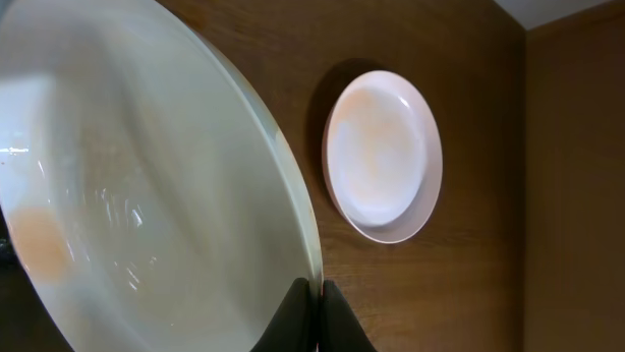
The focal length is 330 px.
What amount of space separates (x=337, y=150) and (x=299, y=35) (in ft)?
0.392

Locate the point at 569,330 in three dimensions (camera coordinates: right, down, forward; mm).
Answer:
(434, 261, 552)

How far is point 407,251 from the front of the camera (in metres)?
0.402

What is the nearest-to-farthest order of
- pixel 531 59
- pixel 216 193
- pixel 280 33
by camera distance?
pixel 216 193 → pixel 280 33 → pixel 531 59

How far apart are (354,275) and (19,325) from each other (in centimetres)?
26.6

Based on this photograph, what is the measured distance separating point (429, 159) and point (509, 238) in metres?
0.278

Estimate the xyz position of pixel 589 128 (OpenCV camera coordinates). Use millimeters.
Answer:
(482, -82, 565)

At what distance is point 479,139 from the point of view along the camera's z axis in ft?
1.721

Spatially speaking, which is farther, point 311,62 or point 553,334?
point 553,334

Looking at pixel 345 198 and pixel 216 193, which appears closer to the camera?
pixel 216 193

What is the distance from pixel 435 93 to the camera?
1.499ft

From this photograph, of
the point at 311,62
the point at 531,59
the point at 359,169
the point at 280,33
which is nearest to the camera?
the point at 280,33

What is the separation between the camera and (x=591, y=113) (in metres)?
0.565

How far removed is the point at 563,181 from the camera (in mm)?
585

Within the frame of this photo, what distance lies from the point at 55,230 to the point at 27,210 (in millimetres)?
15

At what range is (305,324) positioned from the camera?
0.070 metres

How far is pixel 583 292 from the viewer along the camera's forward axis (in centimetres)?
54.3

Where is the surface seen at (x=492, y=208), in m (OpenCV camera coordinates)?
(0.293, 0.052, 0.536)

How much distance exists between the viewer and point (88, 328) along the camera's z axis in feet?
0.519

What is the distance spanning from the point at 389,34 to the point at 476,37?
229 millimetres

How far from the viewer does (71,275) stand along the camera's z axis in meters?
0.163

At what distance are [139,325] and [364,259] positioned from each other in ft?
0.804

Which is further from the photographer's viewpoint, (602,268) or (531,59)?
(531,59)
